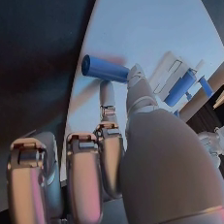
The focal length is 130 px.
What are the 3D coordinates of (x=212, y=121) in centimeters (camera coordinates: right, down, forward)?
(164.4, 11.5, 174.3)

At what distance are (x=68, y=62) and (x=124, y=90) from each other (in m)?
0.082

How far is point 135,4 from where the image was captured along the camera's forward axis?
3.62 inches

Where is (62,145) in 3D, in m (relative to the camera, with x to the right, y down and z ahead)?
(-0.080, 0.042, 0.201)

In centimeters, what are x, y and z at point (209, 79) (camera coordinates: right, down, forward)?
(31.1, -8.8, 33.8)

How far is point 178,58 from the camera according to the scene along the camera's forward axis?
15.2cm

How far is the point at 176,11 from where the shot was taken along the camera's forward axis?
11.1 cm

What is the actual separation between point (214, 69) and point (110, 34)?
0.339 m

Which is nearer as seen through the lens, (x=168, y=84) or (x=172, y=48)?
(x=172, y=48)

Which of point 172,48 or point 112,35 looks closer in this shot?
point 112,35

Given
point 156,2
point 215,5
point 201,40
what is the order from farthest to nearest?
point 201,40
point 215,5
point 156,2

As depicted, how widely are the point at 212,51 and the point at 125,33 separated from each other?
8.43 inches

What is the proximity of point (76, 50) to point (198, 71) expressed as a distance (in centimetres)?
23.6

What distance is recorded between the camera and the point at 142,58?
142 mm

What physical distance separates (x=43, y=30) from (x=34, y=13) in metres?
0.012

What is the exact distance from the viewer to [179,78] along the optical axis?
178 millimetres

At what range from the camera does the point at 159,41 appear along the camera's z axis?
0.434 ft

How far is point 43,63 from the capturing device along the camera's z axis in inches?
3.83

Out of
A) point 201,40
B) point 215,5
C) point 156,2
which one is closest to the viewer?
point 156,2

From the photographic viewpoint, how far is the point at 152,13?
0.339 ft

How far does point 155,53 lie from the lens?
0.478ft

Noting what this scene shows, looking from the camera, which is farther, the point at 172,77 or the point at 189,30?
the point at 172,77

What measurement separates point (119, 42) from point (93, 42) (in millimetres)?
25
